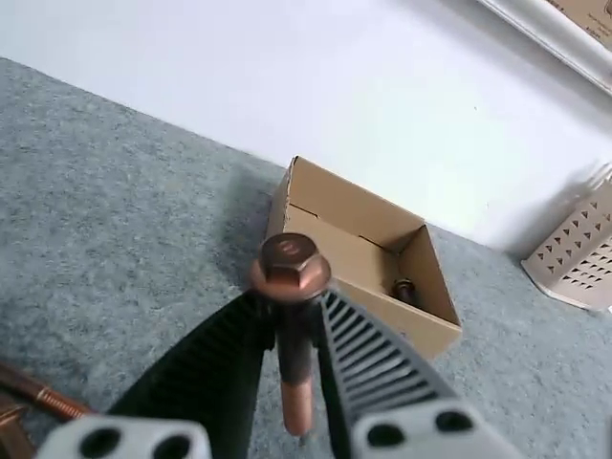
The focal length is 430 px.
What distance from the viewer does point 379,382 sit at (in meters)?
0.089

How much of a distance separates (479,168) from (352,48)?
234 millimetres

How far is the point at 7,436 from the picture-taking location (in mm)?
175

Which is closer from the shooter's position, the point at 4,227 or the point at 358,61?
the point at 4,227

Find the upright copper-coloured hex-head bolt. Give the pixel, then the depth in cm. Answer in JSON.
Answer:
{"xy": [292, 288], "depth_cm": 11.0}

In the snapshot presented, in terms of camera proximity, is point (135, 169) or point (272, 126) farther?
point (272, 126)

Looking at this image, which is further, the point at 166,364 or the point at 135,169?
the point at 135,169

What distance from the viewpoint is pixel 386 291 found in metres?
0.408

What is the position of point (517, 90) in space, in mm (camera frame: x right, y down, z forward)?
(240, -157, 493)

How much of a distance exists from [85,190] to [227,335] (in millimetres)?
259

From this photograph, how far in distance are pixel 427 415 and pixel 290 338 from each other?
50mm

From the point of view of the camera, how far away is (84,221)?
29.3cm

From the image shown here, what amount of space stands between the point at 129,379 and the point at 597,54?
1.684 feet

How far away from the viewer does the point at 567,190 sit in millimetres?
595

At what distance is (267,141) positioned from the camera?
1.598 feet

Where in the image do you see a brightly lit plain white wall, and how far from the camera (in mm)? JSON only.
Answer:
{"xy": [286, 76], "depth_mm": 447}

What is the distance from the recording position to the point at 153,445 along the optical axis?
7.2 cm

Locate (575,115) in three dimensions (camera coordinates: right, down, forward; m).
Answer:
(0.325, -0.137, 0.523)

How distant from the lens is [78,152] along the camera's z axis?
347 mm
